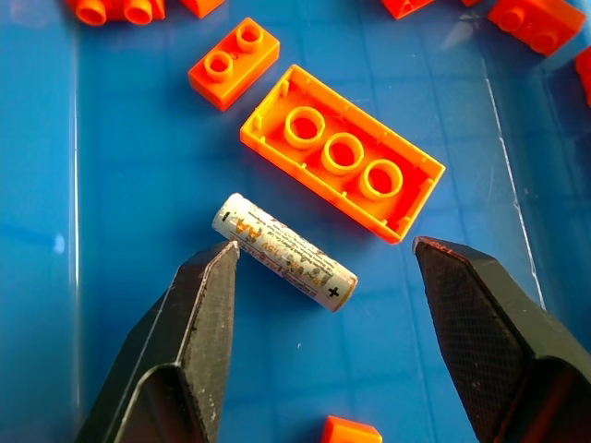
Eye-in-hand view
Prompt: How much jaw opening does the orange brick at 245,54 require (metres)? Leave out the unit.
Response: 0.018

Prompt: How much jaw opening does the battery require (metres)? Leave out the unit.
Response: 0.014

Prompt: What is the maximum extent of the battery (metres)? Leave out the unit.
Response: 0.048

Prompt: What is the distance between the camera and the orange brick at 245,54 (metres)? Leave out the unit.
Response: 0.130

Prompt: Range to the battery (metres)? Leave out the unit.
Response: 0.113

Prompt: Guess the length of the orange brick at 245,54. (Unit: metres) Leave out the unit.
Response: 0.033

